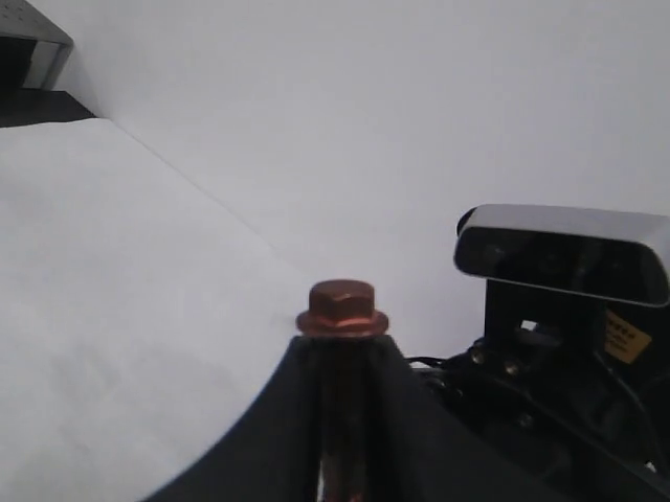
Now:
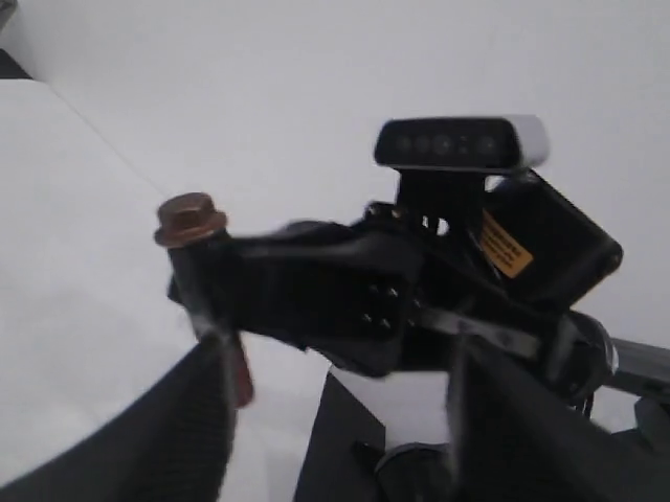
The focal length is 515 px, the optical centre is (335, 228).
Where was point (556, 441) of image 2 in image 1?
on the gripper
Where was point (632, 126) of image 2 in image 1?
out of view
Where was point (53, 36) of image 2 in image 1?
[111, 69]
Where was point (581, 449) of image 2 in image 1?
on the gripper
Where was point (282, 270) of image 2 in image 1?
moved
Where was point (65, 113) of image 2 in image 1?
[131, 146]
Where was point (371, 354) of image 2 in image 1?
moved
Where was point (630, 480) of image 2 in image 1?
on the gripper
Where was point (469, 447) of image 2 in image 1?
on the gripper
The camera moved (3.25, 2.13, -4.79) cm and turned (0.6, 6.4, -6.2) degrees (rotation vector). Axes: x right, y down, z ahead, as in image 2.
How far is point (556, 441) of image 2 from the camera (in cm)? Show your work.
In image 1: it moves with the camera, so can't triangulate
Depth ≈ 7.3 cm
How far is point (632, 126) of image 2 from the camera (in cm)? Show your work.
In image 1: out of view, so can't triangulate
Depth ≈ 51.7 cm
